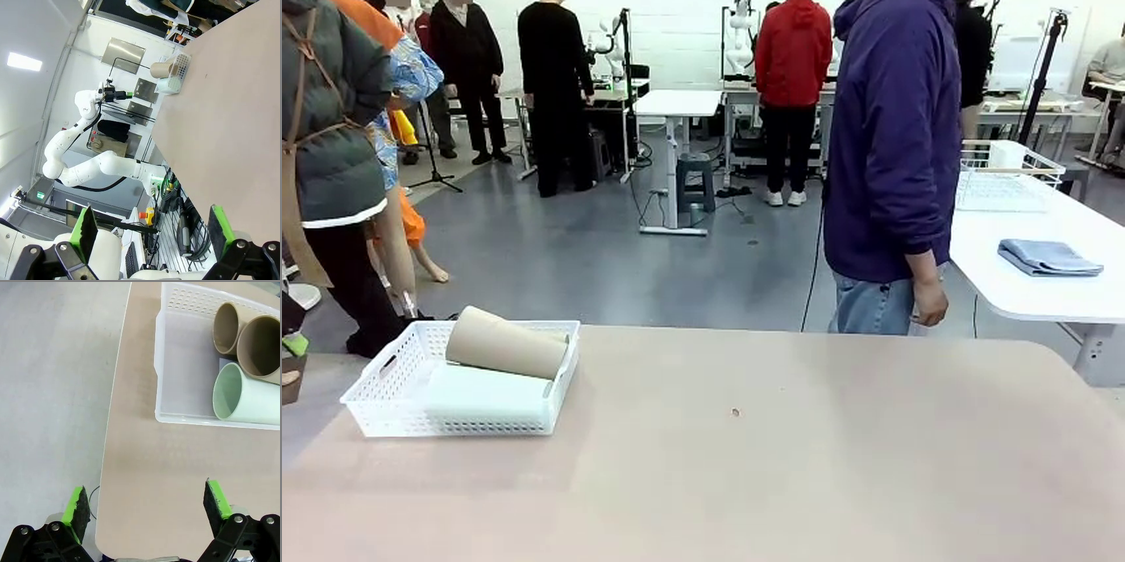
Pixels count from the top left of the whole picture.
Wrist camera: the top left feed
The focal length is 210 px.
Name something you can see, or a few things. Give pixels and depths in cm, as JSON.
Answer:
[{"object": "basket", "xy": [179, 65], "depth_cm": 94.8}]

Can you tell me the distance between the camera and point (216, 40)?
68.3 cm

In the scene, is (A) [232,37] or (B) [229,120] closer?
(B) [229,120]

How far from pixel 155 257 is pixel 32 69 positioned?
319.7 centimetres

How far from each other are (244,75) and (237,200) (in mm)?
292

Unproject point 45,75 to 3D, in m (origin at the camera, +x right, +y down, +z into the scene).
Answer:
(-1.727, -1.167, 3.485)

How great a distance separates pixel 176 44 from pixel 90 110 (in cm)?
367.6

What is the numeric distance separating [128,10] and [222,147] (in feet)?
14.519

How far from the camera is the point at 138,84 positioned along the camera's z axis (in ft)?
14.209

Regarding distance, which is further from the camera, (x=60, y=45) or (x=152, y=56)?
(x=152, y=56)

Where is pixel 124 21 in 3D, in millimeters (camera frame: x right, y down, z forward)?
(-344, -2485, 3964)

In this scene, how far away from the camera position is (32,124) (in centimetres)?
359.8

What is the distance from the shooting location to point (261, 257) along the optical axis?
0.080 metres

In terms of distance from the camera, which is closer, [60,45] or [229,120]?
[229,120]

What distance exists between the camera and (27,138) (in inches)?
140.09

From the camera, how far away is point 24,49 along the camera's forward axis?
8.202ft

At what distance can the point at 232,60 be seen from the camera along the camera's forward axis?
525 mm

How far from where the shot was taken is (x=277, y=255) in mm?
73
